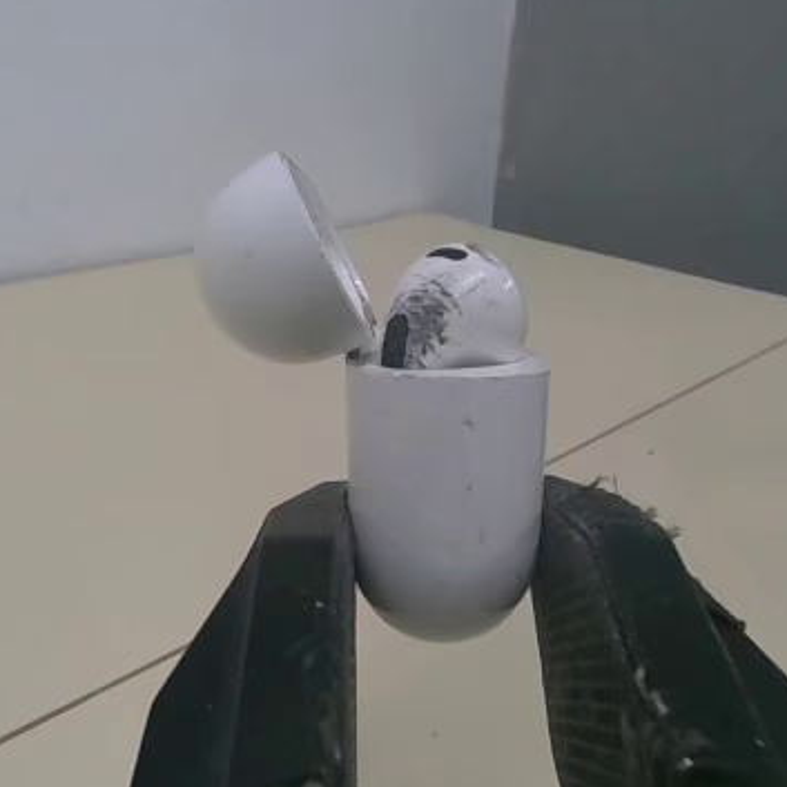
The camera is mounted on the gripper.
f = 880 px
Could you tell me the width of the earbud at (458, 304)? Give it in mm.
Answer: 13
Camera-to-earbud at (458, 304) range? Give it in mm.
Answer: 82
